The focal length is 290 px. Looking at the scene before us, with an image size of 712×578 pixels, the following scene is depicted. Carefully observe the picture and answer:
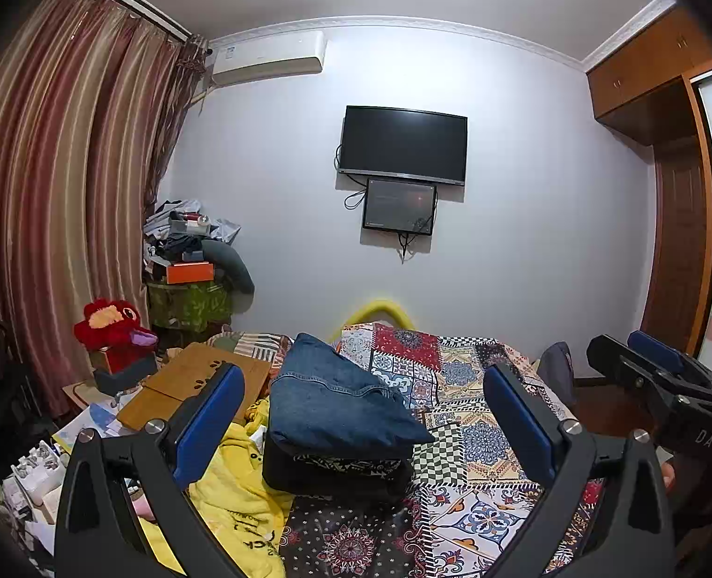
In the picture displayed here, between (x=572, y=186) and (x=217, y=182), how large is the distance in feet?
7.86

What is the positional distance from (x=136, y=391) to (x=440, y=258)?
5.241 ft

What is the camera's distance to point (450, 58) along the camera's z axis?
133.5 cm

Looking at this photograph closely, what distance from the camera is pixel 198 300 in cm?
143.8

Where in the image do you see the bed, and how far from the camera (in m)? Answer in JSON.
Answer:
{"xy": [480, 450], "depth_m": 0.492}

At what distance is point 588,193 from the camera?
54.37 inches

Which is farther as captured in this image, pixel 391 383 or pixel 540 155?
pixel 540 155

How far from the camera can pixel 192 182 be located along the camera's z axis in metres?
1.73

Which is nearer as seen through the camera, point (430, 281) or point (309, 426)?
point (309, 426)

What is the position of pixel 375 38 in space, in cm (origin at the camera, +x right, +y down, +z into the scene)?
(11.5, -166.7, 136.5)

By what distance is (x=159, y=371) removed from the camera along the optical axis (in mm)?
727

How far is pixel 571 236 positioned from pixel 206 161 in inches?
100.27

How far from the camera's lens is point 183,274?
1.33 meters

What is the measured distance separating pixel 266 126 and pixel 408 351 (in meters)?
1.63

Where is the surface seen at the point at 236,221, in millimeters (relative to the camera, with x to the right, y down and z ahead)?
(-799, -446, 1752)

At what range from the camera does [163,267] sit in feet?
4.43

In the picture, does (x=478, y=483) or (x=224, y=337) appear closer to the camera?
(x=478, y=483)

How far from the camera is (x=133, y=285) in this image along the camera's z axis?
132.6 centimetres
